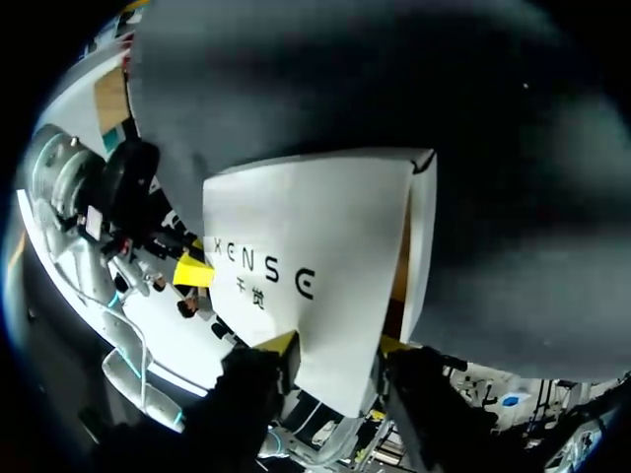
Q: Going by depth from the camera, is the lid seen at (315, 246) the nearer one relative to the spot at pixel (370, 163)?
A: no
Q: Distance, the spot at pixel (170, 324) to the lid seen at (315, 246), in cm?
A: 341.9 cm
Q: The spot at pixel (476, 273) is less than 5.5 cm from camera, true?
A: no
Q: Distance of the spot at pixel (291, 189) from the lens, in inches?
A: 3.9 in
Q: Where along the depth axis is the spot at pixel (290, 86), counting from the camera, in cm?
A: 10.3 cm
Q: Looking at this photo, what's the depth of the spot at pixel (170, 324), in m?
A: 2.281 m
